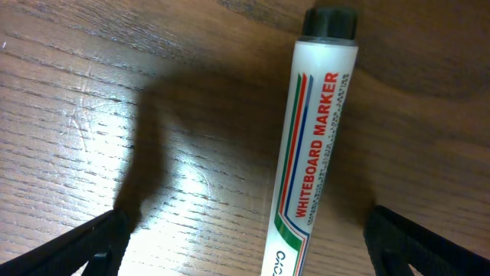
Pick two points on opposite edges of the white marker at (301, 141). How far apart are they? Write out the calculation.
Physical size ~ 1.4 cm
Edges: (283, 138), (331, 147)
Size in the image = sqrt((331 - 283)**2 + (147 - 138)**2) = 49 px
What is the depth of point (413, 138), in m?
0.09
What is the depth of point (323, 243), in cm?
10.4
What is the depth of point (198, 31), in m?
0.07
